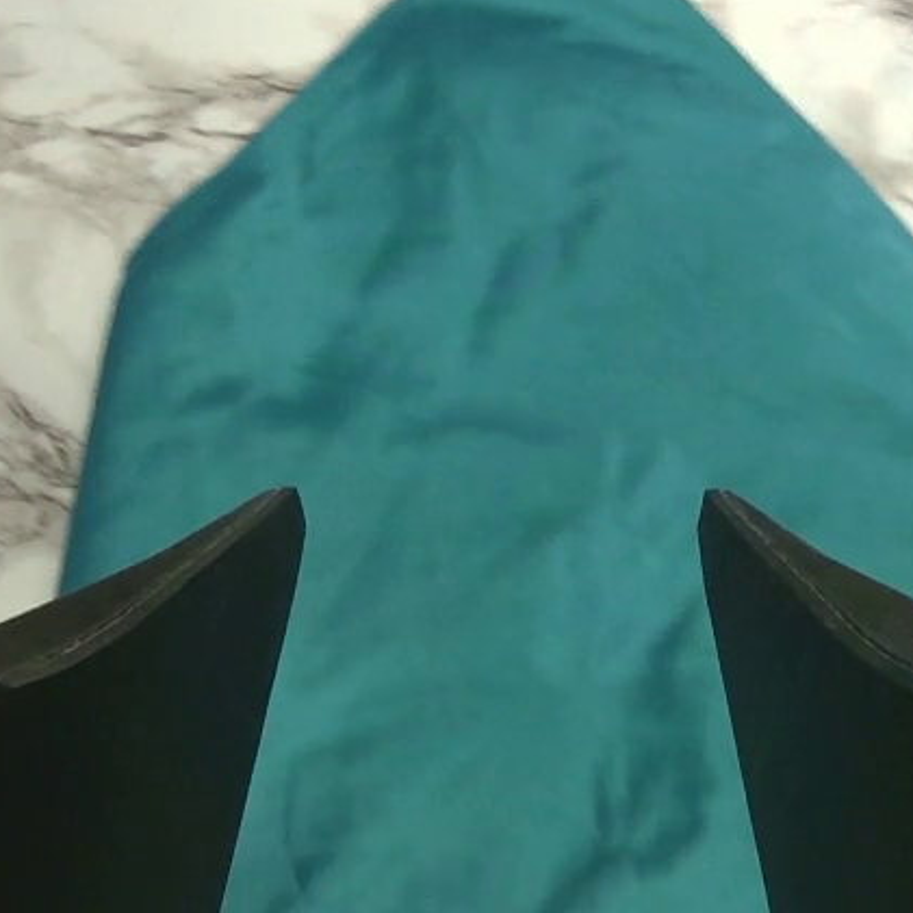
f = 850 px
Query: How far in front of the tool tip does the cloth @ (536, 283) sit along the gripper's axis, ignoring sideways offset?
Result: The cloth @ (536, 283): 173 millimetres.
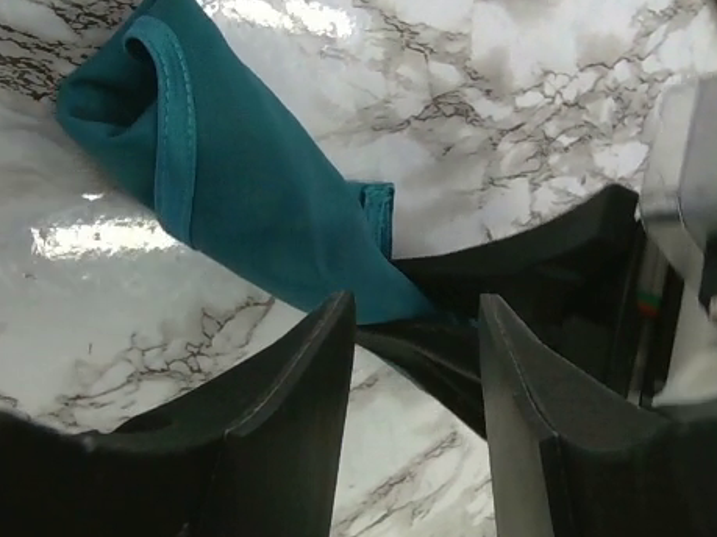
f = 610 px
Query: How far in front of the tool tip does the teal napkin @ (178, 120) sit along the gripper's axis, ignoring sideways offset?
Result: The teal napkin @ (178, 120): 41 millimetres.
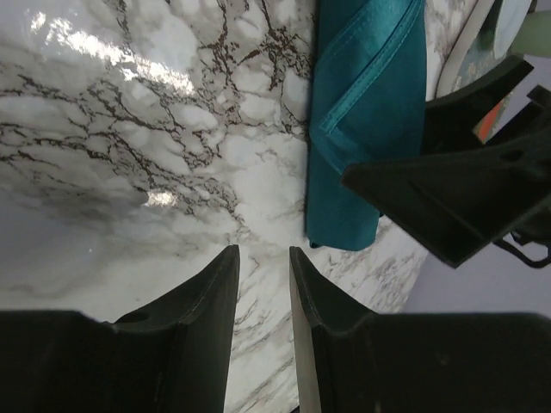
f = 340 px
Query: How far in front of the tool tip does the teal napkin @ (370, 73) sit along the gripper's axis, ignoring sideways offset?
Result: The teal napkin @ (370, 73): 92 millimetres.
